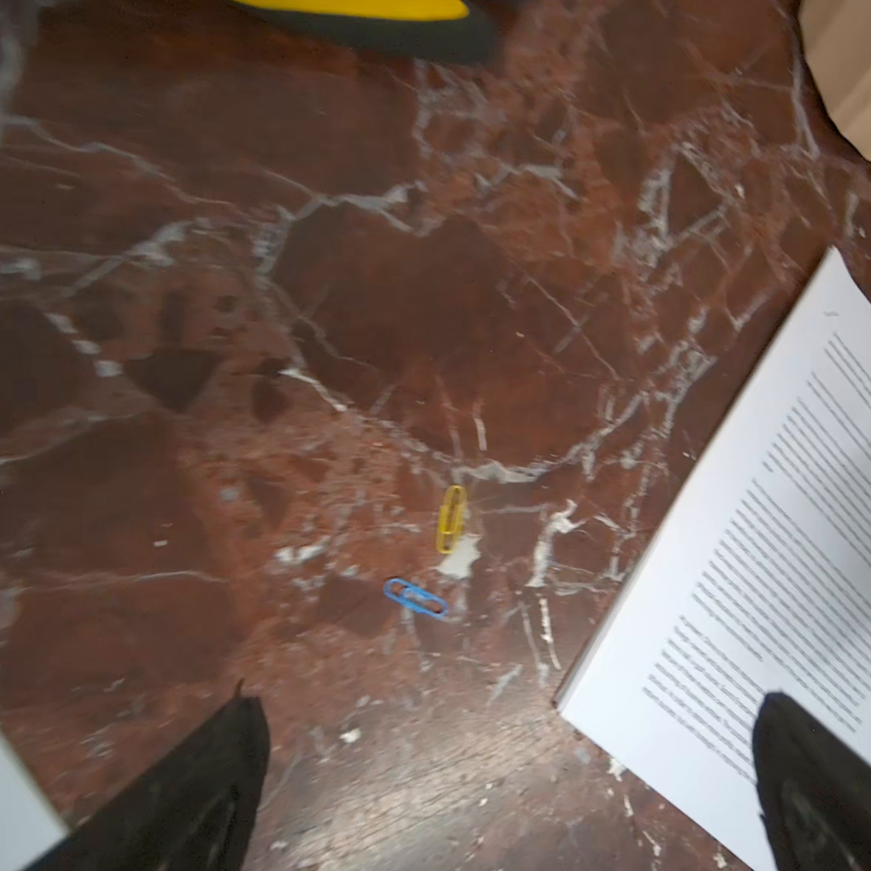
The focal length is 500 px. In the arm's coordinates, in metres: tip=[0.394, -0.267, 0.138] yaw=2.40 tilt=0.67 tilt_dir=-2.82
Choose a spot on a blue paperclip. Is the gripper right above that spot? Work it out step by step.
Blue paperclip: at (402, 592)
Where the gripper would land: (400, 600)
Gap right in the picture ≈ 0.001 m
Gap up in the picture ≈ 0.004 m
Picture right, in the arm's axes = (cos(yaw), sin(yaw)) = (cos(2.40), sin(2.40)) = (-0.737, 0.675)
Picture up, in the arm's axes = (-sin(yaw), cos(yaw)) = (-0.675, -0.737)
Move = gap right · picture right + gap up · picture up = 0.001 · (-0.737, 0.675) + 0.004 · (-0.675, -0.737) = (-0.003, -0.002) m
Goal = tip + move = (0.394, -0.267) + (-0.003, -0.002) = (0.391, -0.269) m
Distance to move = √((-0.003)² + (-0.002)²) = 0.004 m
Lined up (within 0.02 m)? 0.004 < 0.02, so yes
